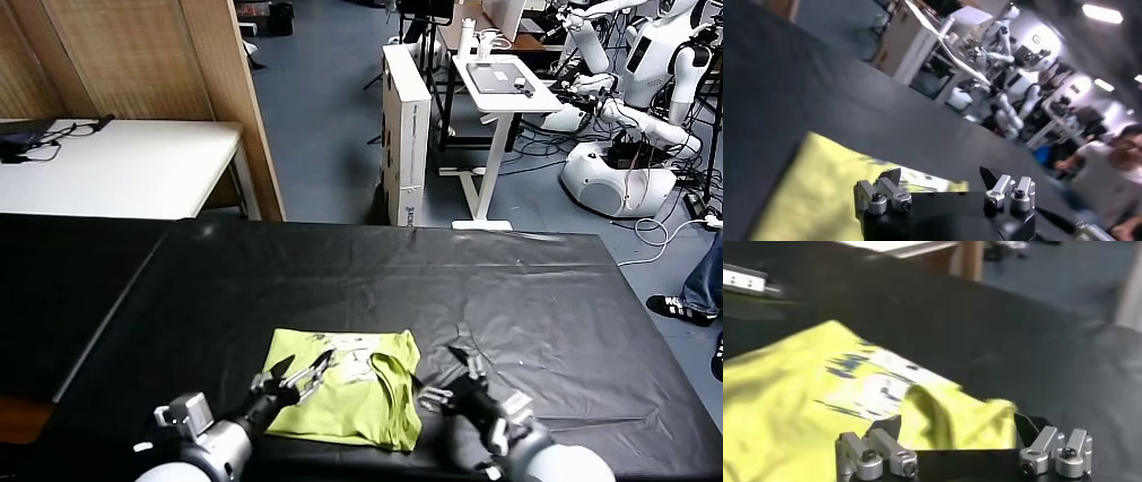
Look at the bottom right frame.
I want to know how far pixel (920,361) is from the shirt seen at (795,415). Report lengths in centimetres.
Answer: About 17.2 cm.
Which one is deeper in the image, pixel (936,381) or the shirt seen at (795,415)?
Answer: My answer is pixel (936,381).
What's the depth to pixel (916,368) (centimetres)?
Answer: I'd estimate 32.9 cm.
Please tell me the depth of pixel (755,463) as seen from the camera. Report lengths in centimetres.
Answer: It's 25.2 cm away.
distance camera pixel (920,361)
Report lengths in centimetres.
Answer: Somewhere near 40.1 cm.
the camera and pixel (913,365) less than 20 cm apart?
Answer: no
